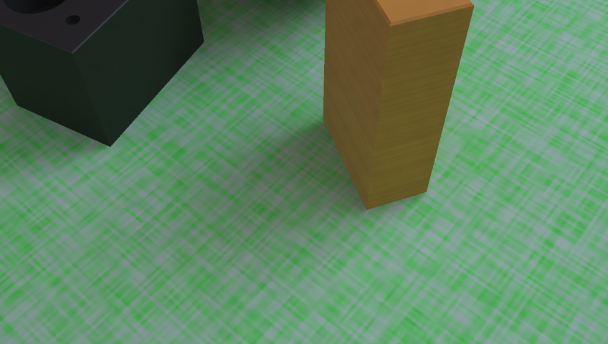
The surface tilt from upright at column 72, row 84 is 0 degrees.
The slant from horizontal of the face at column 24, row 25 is 0 degrees.
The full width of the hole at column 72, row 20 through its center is 0.6 centimeters.
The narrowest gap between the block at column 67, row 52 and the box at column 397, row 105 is 8.5 centimeters.
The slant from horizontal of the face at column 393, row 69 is 90 degrees.
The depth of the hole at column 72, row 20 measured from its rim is 0.3 centimeters.
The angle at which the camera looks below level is 54 degrees.
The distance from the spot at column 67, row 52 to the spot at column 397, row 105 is 13.8 centimeters.
